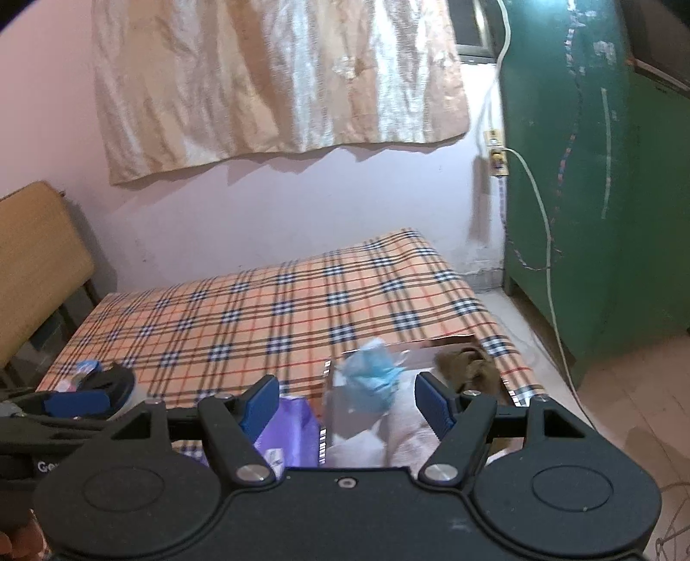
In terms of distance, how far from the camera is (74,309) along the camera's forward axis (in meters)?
1.12

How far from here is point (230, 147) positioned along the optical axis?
2.915 ft

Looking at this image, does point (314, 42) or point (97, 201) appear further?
point (97, 201)

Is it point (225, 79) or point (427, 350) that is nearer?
point (427, 350)

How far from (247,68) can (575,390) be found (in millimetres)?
1370

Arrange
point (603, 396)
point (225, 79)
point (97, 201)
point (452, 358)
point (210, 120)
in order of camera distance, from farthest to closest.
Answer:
point (97, 201), point (210, 120), point (225, 79), point (603, 396), point (452, 358)

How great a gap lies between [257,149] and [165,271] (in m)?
0.60

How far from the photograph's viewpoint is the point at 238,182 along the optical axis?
3.153 ft

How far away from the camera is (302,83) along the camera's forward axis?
0.78m

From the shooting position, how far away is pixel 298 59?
2.407ft

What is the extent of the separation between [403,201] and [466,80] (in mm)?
491

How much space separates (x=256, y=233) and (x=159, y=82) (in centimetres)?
65.2

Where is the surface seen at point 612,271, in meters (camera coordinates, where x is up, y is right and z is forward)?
(0.072, 0.597, 0.543)

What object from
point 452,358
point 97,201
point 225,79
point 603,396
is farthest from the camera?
point 97,201

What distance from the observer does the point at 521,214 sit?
910 millimetres

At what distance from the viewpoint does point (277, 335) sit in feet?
1.57

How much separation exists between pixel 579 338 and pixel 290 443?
0.82 metres

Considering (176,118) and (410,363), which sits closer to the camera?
(410,363)

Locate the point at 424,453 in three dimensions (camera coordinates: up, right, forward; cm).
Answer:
(-12.5, 6.4, 24.3)

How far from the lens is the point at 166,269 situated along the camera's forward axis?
3.604 feet

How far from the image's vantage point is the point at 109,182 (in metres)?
0.88

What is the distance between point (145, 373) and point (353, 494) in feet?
1.68

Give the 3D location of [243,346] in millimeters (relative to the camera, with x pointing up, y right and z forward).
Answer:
(-65, -159, 468)
